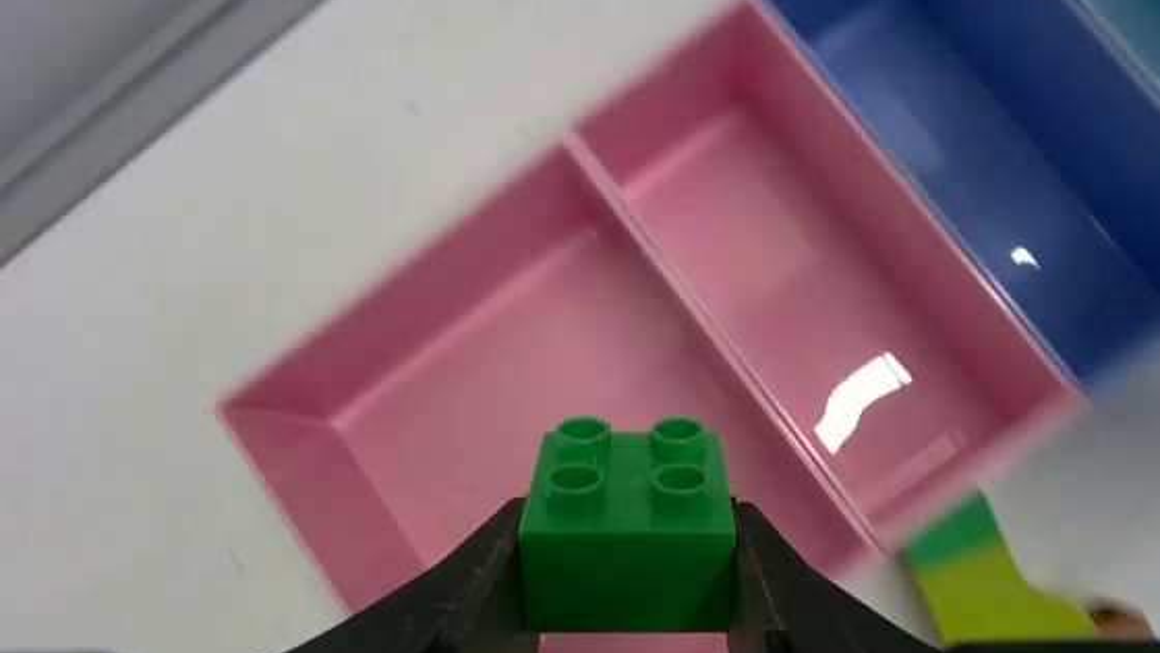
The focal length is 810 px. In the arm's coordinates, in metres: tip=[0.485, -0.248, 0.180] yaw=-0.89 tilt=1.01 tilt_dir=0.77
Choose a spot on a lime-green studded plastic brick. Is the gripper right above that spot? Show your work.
Lime-green studded plastic brick: at (628, 527)
Spot straight below the gripper: (634, 516)
Error right in the image ≈ 0.005 m
Error up in the image ≈ -0.002 m
Image right, in the arm's axes = (cos(yaw), sin(yaw)) = (cos(-0.89), sin(-0.89)) = (0.629, -0.777)
Image up, in the arm's axes = (-sin(yaw), cos(yaw)) = (0.777, 0.629)
Move = error right × image right + error up × image up = 0.005 × (0.629, -0.777) + (-0.002) × (0.777, 0.629) = (0.002, -0.005) m
Target = tip + move = (0.485, -0.248) + (0.002, -0.005) = (0.487, -0.253) m
Length of the move = √(0.002² + (-0.005)²) = 0.005 m
Lined up (within 0.02 m)? 0.005 < 0.02, so yes
